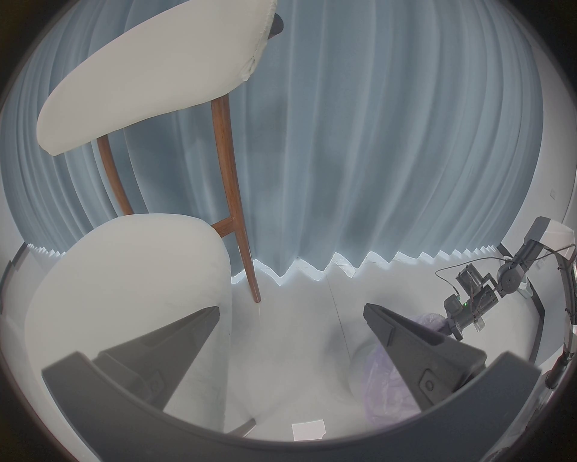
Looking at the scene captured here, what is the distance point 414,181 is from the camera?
509mm

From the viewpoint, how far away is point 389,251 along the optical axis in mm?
746

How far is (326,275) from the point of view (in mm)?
743

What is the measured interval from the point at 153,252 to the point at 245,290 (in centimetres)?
49.8

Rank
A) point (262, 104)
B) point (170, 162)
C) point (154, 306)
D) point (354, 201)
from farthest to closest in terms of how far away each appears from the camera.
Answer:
point (354, 201) > point (170, 162) > point (262, 104) > point (154, 306)

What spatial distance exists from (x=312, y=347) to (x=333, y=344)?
0.257ft

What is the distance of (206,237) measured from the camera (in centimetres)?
19.9

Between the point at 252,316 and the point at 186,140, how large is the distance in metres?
0.609

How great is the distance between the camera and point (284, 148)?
344 mm

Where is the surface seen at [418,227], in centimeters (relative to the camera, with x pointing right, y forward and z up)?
(62.1, 61.1, 2.2)

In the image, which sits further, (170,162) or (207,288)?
(170,162)

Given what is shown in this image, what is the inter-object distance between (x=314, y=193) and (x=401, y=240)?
1.792 feet

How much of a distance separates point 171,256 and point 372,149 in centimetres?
58.2

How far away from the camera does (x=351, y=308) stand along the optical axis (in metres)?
0.600

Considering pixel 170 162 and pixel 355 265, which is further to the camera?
pixel 355 265

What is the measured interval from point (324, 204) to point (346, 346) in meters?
0.514

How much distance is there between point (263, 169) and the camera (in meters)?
0.411

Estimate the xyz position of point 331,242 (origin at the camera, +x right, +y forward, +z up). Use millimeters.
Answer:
(162, 569, -39)

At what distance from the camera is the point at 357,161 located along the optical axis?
383 mm

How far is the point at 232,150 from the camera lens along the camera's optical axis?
232 mm

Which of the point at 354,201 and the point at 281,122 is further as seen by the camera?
the point at 354,201

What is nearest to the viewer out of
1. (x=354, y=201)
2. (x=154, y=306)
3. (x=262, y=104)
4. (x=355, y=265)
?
(x=154, y=306)

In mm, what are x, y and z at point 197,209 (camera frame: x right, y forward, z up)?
(-306, 477, 77)
